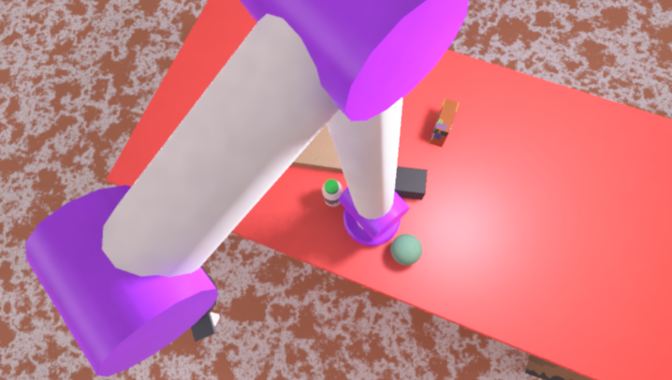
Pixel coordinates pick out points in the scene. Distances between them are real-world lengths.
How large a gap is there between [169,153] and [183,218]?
0.136 feet

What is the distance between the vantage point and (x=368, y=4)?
21.2cm

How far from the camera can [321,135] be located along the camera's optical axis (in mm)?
1004

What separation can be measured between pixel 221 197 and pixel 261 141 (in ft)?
0.150

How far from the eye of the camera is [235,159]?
26.1 cm

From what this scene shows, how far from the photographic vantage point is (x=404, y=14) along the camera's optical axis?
206 mm

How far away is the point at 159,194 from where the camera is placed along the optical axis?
27.3 cm

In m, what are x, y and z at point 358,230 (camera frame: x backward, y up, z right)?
(-0.936, -0.087, 0.049)

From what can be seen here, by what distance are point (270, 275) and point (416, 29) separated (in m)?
1.754

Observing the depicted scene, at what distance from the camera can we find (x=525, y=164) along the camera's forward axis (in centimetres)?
99.9

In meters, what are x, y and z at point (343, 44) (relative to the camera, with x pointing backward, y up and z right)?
(-0.220, 0.074, 0.004)

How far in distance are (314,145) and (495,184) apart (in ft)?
1.377

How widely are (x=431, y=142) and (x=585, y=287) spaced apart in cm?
44.6

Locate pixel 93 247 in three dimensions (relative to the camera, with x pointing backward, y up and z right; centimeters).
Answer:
(-29.0, -3.8, -16.2)

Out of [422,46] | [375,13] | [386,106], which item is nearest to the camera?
[375,13]

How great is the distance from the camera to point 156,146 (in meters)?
1.052

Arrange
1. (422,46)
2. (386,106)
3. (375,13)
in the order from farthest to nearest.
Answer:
1. (386,106)
2. (422,46)
3. (375,13)

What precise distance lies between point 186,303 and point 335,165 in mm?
699

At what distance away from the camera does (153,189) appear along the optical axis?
274mm

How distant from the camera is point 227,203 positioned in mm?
276

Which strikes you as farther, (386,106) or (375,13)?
(386,106)
